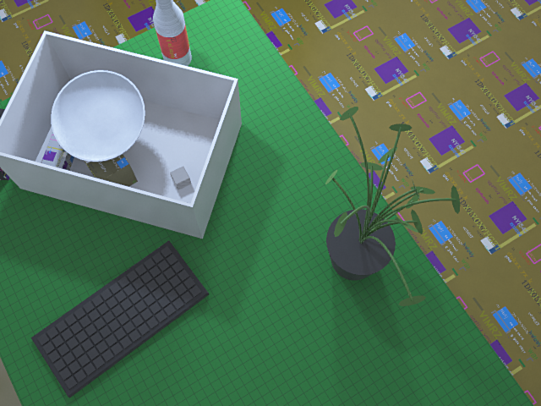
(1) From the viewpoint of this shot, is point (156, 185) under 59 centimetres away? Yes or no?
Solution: No.
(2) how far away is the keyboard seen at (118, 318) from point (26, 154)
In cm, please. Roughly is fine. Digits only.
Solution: 37
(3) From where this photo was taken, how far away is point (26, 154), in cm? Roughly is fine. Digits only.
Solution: 123
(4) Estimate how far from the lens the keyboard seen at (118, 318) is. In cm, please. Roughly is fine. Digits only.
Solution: 114
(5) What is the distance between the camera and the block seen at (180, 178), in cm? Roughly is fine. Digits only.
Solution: 123
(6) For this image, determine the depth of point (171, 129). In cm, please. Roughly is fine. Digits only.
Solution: 130
